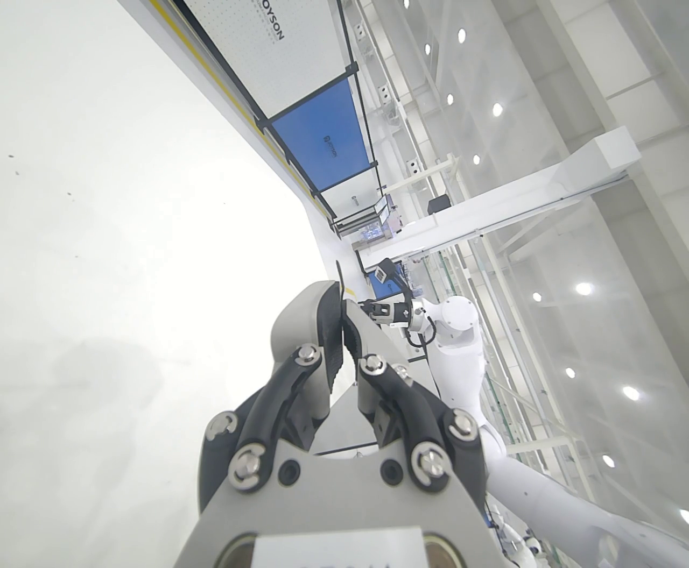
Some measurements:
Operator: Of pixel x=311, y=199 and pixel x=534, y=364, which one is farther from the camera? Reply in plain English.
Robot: Pixel x=534, y=364 is the farther one.
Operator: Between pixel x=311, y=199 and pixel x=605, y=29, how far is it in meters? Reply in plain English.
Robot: Straight line: 3.26 m.
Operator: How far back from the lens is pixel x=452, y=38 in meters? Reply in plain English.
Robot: The camera is 3.49 m from pixel x=452, y=38.
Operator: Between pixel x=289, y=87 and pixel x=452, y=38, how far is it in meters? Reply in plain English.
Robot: My estimate is 3.47 m.
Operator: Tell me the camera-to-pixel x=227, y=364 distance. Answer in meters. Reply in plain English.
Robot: It's roughly 0.26 m from the lens.
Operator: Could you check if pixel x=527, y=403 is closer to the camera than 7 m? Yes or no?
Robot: Yes.
